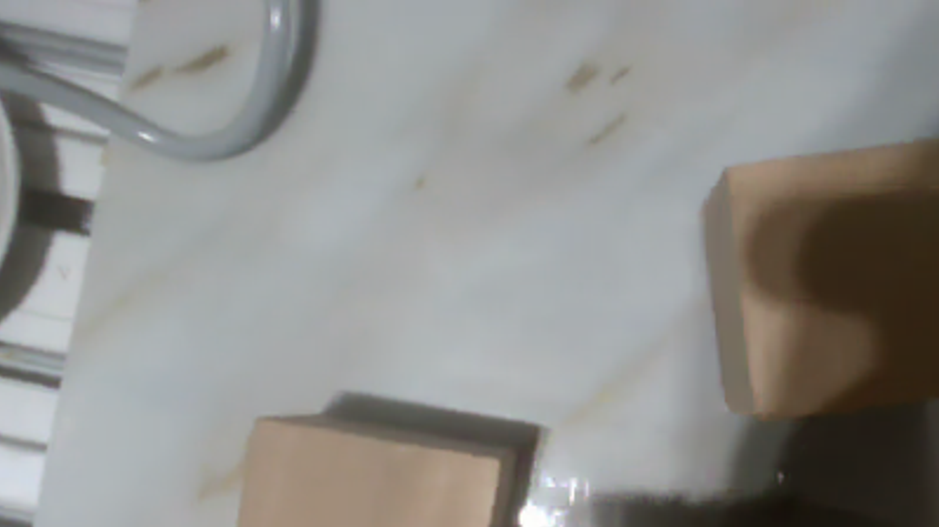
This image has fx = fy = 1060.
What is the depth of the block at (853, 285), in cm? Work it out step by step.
Physical size ≈ 5.9 cm
Edge pixels: (836, 154), (869, 406)
Apparent size = √((869 - 836)² + (406 - 154)²) = 254 px
Distance = focal length · physical size / apparent size = 1060 · 5.9 / 254 = 24.6 cm
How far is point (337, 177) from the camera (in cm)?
30.5
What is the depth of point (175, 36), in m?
0.30
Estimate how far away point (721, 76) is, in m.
0.30
